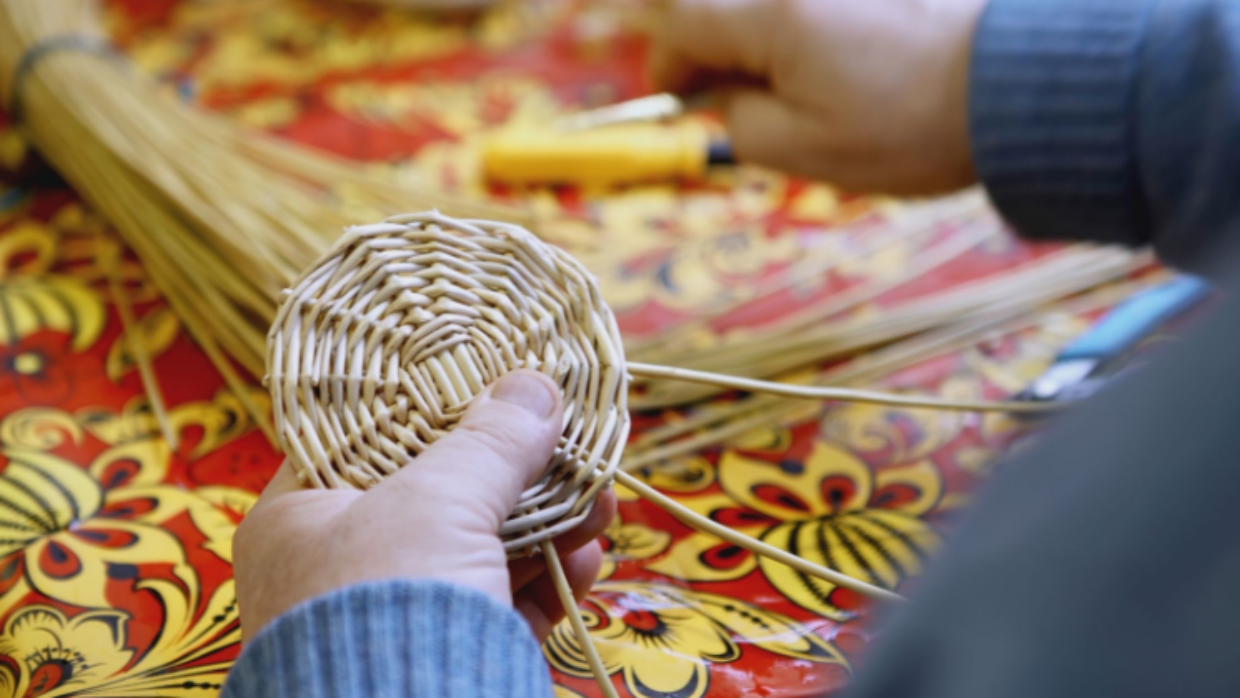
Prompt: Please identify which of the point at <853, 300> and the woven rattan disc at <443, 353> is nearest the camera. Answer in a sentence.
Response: Pretty sure it's the woven rattan disc at <443, 353>.

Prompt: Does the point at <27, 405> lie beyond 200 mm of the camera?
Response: yep

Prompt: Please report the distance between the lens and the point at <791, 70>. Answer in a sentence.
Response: The depth is 620 mm.

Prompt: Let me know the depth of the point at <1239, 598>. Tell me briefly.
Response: 272 mm, roughly.

